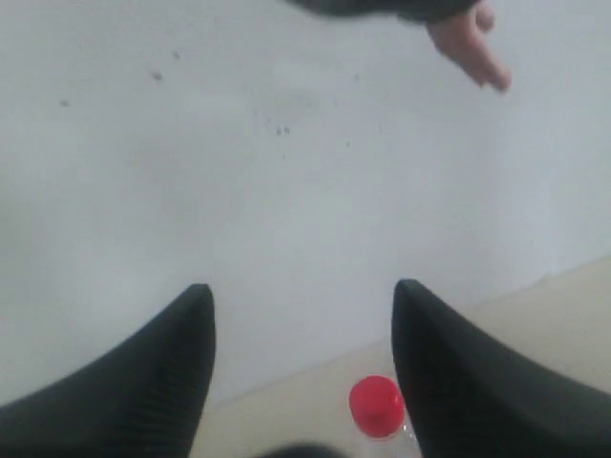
- the red cap located at (374,407) or the surface at (551,410) in front: The surface at (551,410).
- true distance the surface at (348,54) to the red cap located at (374,407): 368 mm.
- the surface at (348,54) camera depth: 520 mm.
